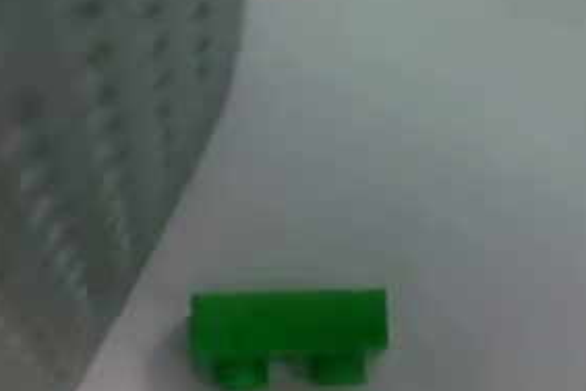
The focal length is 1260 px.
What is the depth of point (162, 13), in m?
0.129
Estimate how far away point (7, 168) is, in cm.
10.2
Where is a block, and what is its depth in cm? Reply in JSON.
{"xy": [293, 336], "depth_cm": 19.9}
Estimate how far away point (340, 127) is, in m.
0.230
